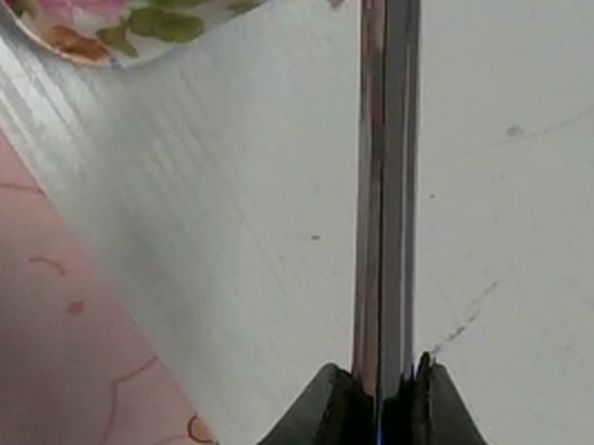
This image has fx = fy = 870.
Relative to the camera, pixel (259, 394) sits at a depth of 9.9 inches.
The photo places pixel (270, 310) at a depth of 9.8 inches.
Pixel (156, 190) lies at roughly 9.0 inches from the camera.
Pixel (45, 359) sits 8.8 inches from the camera.
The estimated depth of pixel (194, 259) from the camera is 9.3 inches.
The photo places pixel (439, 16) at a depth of 10.0 inches.
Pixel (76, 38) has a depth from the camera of 8.2 inches.
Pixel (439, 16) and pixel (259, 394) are 4.8 inches apart.
